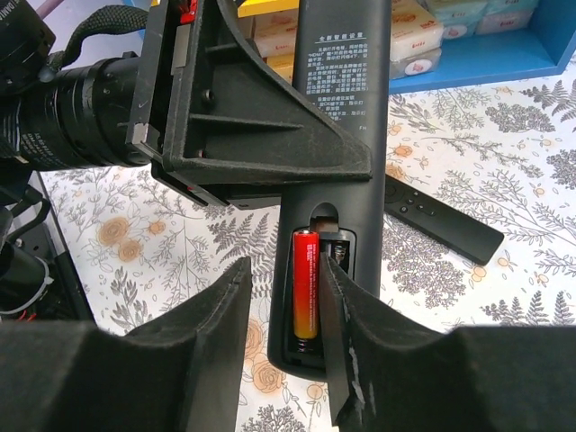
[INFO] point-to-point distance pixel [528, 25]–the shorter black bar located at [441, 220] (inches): 14
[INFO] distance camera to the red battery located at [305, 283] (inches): 6
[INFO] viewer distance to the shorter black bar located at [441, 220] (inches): 14
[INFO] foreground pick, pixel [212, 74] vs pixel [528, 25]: pixel [212, 74]
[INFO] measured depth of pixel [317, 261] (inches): 6
